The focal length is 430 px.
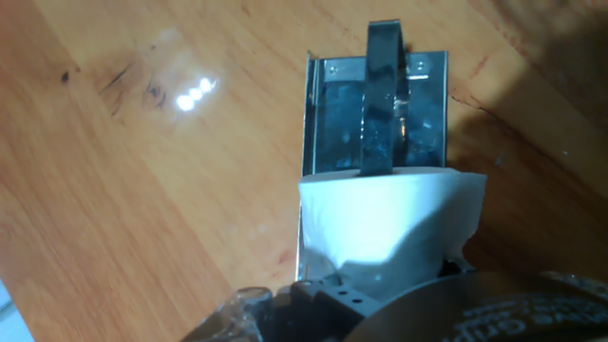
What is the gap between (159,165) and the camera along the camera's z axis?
14.02 inches

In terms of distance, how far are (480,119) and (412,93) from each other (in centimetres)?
5.1

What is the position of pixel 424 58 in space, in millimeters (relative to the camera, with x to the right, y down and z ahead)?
(84, -85, 317)

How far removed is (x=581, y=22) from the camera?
0.304 metres

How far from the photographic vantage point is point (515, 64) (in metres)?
0.309

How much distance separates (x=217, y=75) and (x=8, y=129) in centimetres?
20.5

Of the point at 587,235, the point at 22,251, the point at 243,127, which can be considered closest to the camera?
the point at 587,235

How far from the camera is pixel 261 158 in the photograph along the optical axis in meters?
0.339

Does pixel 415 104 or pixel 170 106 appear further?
pixel 170 106

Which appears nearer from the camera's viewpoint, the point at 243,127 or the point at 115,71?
the point at 243,127

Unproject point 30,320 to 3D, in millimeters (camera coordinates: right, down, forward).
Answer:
(-234, 123, 360)

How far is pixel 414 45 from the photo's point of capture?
325 mm

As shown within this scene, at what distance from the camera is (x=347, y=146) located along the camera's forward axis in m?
0.314

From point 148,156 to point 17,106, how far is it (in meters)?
0.144

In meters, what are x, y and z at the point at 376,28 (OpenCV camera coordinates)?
(0.035, -0.077, 0.227)

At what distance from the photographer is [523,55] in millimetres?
308

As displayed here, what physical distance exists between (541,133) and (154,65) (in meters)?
0.309

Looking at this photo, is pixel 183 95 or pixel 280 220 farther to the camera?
pixel 183 95

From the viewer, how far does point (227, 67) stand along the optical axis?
1.165 ft

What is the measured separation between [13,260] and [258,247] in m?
0.221

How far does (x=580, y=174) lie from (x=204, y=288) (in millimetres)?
281

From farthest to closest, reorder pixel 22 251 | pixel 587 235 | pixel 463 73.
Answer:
pixel 22 251, pixel 463 73, pixel 587 235

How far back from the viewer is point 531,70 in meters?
0.306
